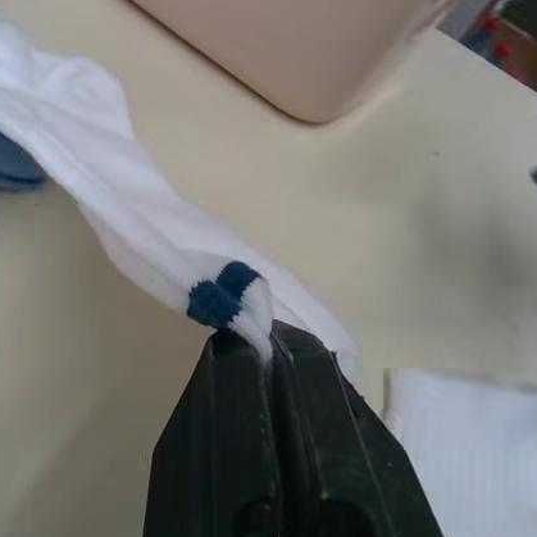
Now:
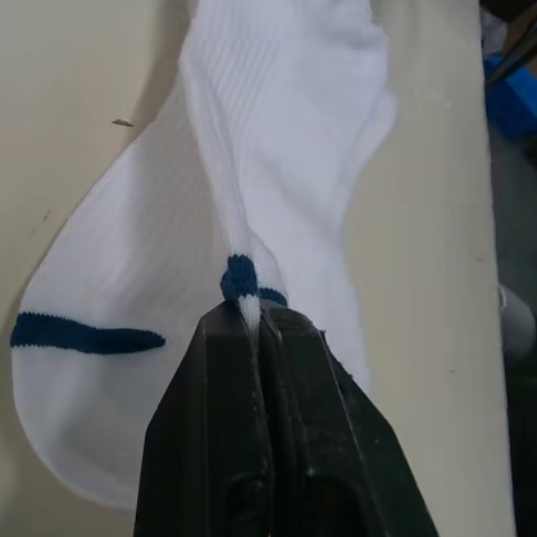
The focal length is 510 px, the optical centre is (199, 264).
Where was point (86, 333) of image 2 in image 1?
moved
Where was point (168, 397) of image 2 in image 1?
on the gripper
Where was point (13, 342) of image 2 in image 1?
moved
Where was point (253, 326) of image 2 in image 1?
on the gripper
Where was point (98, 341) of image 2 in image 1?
moved
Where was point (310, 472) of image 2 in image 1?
on the gripper
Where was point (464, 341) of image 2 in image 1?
out of view
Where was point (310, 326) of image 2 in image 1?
on the gripper
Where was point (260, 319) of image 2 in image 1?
on the gripper
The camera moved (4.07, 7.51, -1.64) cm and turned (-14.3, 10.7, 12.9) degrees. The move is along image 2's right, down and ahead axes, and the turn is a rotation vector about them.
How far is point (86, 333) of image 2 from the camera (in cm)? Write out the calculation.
Match in image 1: it moved, so can't triangulate
Estimated depth ≈ 11.8 cm
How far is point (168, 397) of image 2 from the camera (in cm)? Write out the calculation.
Match in image 1: it moves with the camera, so can't triangulate
Estimated depth ≈ 7.0 cm
